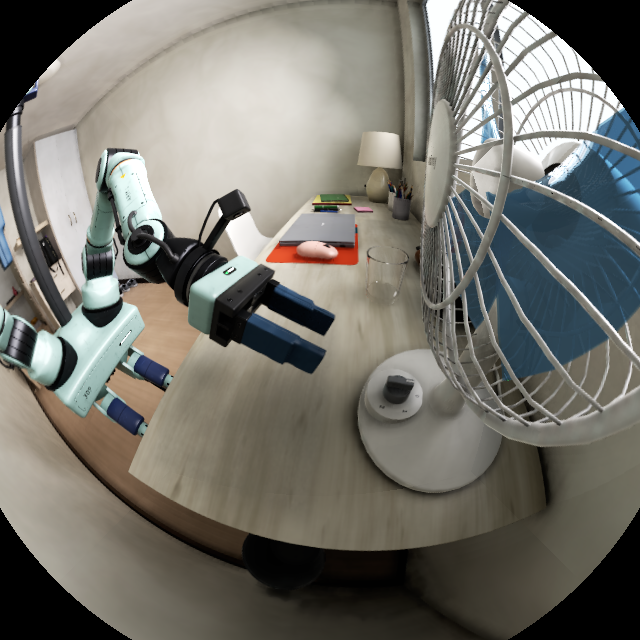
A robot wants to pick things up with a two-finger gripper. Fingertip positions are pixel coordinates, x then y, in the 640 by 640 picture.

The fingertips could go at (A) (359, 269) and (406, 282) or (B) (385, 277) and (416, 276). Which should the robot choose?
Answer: A

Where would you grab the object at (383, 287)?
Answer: [[360, 272], [409, 280]]

